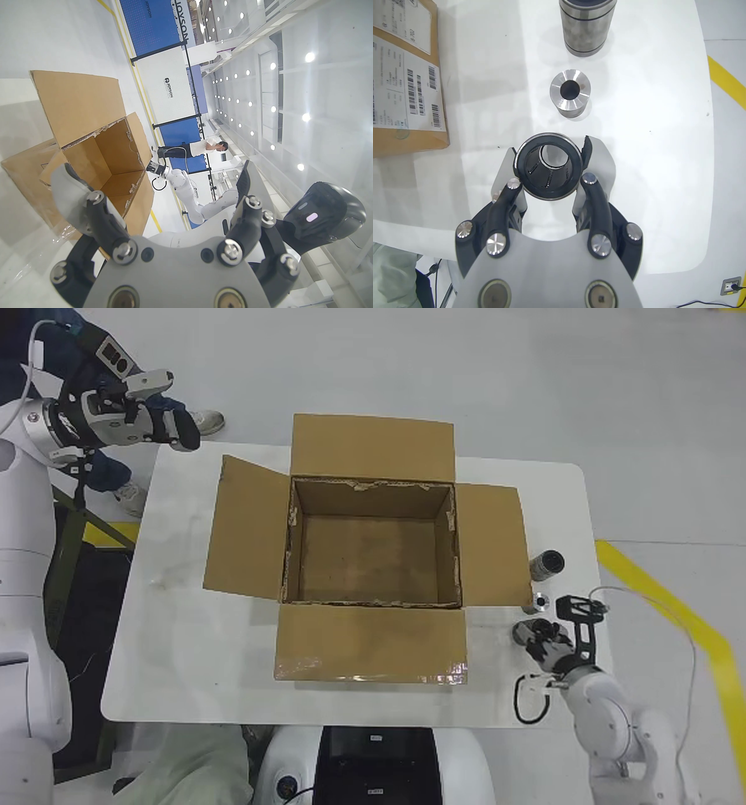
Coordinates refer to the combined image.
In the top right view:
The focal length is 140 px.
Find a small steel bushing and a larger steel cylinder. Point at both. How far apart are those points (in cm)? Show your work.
Small steel bushing: pixel (571, 93), depth ≈ 12.8 cm
Larger steel cylinder: pixel (587, 26), depth ≈ 11.8 cm
Difference in the image plane ≈ 6.0 cm
Depth difference = 12.8 − 11.8 = 1.0 cm
Straight-line distance = √(difference in the image plane² + depth difference²) = √(6.0² + 1.0²) = 6.1 cm
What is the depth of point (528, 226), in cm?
19.9
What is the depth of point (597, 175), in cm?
8.6
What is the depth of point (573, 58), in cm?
17.0
